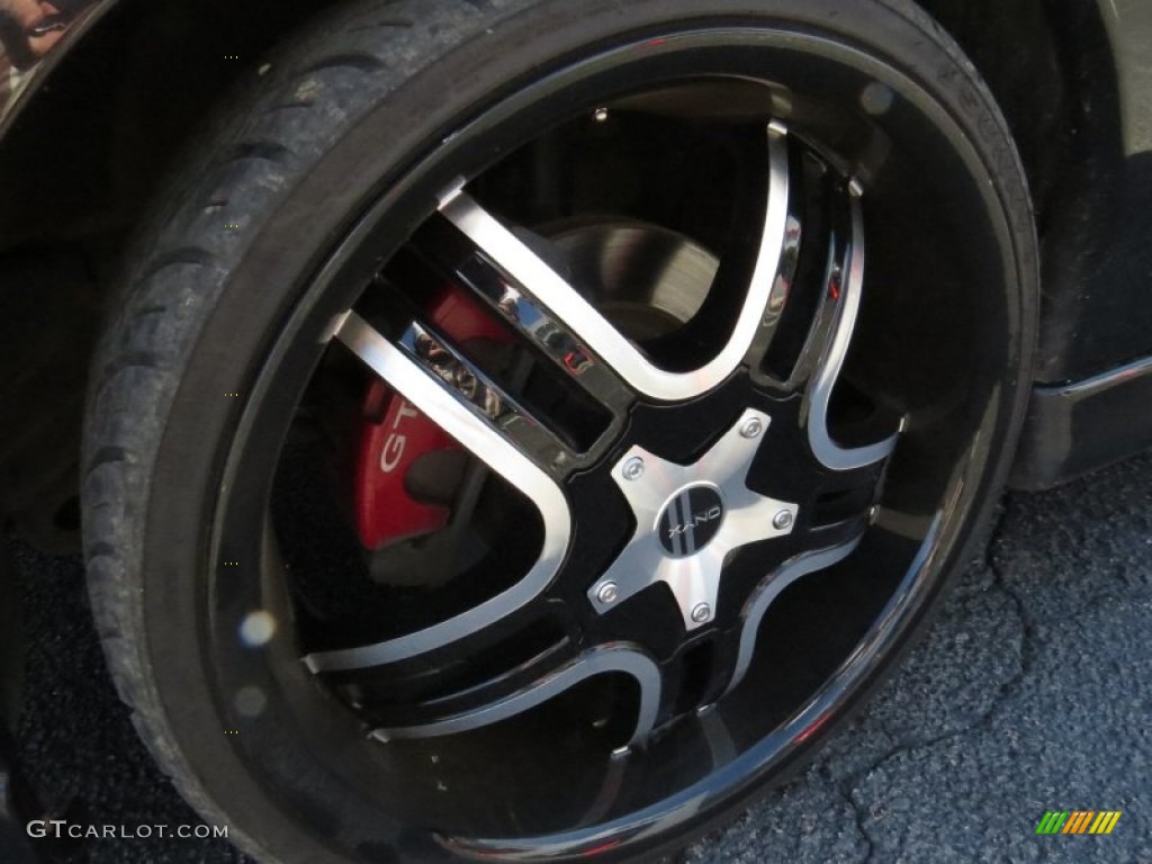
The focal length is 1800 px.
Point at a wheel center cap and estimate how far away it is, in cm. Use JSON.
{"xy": [690, 520], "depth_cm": 118.9}
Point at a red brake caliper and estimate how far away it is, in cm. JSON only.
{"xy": [408, 437], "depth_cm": 116.3}
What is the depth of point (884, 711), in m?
1.471
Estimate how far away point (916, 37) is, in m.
1.082
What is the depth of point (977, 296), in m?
1.205
